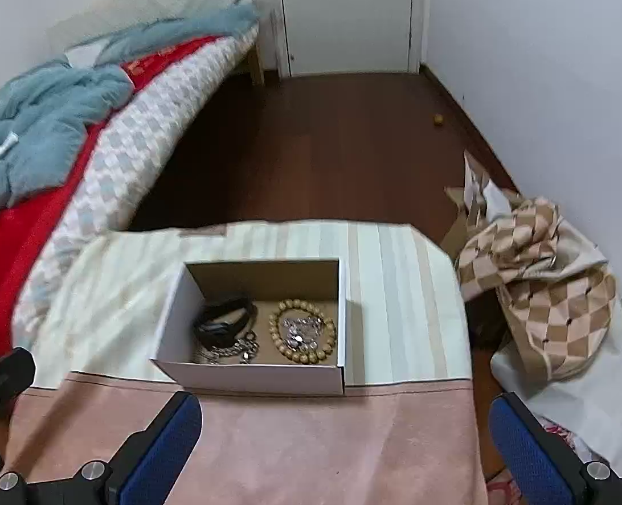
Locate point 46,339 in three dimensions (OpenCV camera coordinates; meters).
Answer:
(-0.389, 0.108, 0.393)

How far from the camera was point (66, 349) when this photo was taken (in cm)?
37.7

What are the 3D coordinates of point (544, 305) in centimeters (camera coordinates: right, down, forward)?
(49.2, 10.1, 62.0)

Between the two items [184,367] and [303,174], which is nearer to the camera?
[184,367]

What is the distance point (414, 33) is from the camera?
1855 mm

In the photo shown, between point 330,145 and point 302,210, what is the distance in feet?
1.406

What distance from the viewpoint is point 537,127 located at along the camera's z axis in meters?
0.887

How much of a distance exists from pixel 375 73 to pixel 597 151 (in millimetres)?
1749

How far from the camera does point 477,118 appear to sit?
4.459 ft

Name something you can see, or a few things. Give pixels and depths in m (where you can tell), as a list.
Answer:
- wooden bead bracelet (302, 339)
- silver chain (227, 353)
- black watch (222, 320)
- open cardboard box (256, 378): 0.299 m

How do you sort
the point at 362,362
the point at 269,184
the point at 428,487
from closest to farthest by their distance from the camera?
the point at 428,487 → the point at 362,362 → the point at 269,184

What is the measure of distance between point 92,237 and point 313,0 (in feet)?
6.351

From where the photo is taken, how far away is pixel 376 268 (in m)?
0.418

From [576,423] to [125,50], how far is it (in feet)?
7.652

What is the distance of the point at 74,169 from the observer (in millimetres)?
625

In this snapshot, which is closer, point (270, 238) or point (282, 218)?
point (270, 238)

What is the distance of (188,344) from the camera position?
0.358 metres

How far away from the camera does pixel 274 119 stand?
5.527ft
